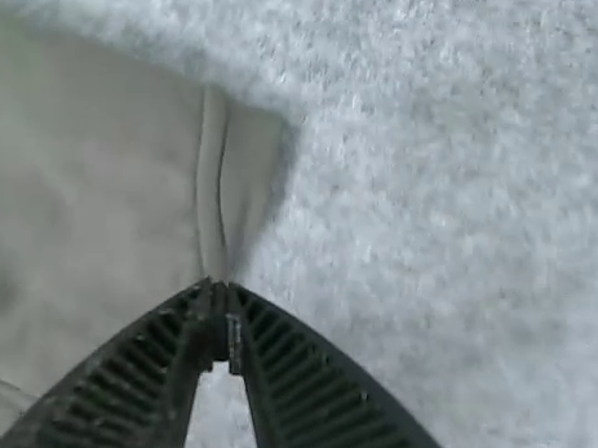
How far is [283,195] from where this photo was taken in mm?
189

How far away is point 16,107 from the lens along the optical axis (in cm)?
17.0

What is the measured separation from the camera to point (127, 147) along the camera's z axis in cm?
17.7

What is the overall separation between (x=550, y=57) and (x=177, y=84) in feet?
0.38

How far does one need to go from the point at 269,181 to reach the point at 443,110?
0.06 m

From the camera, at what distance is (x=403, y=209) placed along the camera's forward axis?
0.644 feet

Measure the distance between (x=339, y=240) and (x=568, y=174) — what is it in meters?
0.08

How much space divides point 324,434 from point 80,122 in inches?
4.92

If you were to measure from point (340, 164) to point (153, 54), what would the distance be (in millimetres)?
66

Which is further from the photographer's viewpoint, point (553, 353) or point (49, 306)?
point (553, 353)

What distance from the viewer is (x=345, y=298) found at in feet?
0.68

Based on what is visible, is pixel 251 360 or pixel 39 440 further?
pixel 251 360

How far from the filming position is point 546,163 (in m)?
0.20

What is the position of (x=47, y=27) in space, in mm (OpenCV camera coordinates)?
(-72, -56, 164)

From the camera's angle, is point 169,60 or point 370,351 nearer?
point 169,60

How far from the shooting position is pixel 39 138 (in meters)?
0.17

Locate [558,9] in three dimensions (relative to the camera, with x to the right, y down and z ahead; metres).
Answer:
(0.077, -0.064, 0.181)

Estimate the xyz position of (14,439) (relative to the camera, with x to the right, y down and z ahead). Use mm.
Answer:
(-42, 32, 84)

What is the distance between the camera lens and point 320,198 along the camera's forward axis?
191mm

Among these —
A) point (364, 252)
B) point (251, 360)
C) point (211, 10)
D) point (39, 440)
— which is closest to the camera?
point (39, 440)

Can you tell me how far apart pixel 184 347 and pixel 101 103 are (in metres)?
0.09

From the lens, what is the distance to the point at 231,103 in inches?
6.90

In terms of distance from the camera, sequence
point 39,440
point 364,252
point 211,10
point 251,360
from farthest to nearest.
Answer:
point 364,252
point 211,10
point 251,360
point 39,440
